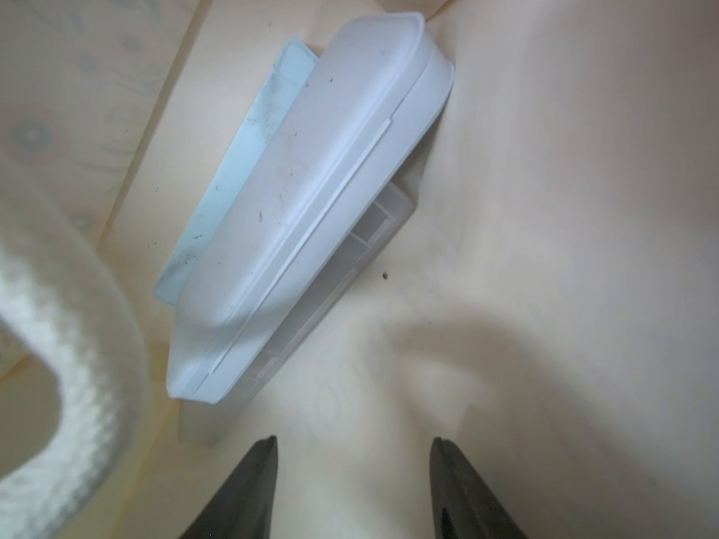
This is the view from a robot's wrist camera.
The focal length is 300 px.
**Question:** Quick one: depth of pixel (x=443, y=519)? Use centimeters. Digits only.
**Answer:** 8.0

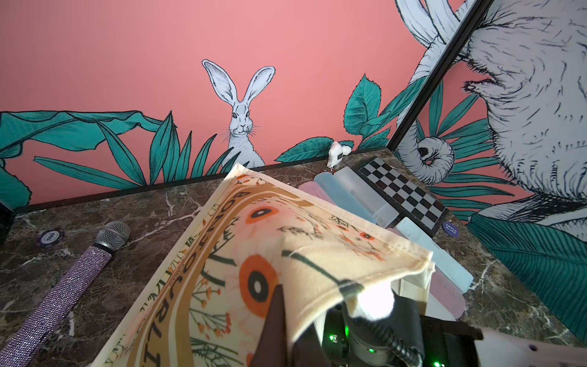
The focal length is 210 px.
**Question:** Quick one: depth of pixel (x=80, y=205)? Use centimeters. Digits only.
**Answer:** 47.3

